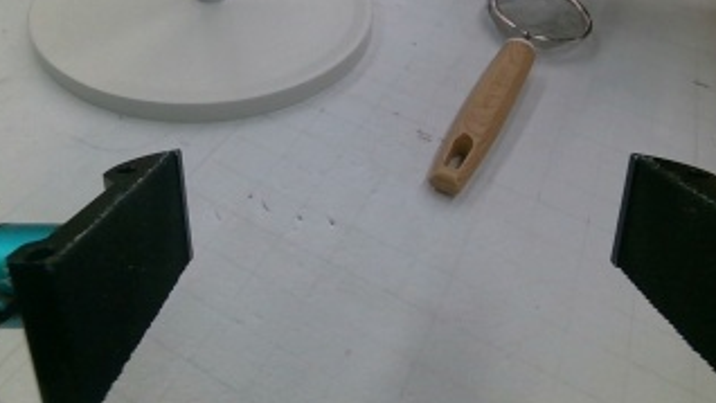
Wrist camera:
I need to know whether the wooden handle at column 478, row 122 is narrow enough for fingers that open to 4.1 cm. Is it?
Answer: Yep
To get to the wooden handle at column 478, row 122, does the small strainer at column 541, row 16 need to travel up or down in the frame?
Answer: Down
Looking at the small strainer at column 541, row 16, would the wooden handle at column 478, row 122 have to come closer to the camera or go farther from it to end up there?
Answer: Farther
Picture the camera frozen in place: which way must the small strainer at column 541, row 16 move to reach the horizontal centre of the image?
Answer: Left
